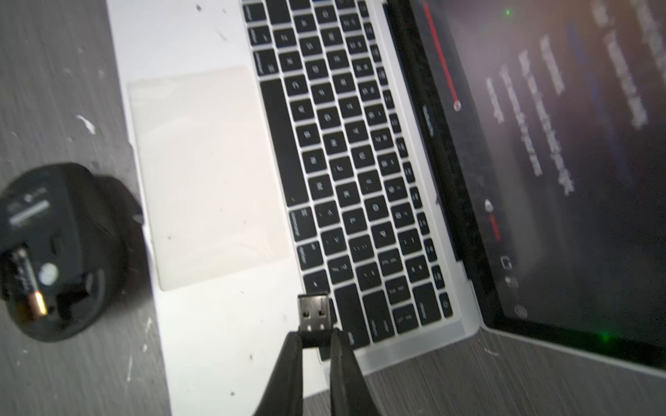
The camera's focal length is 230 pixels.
Point (338,276) farther than the receiver at (314,312) by? Measure in m. Answer: About 0.076 meters further away.
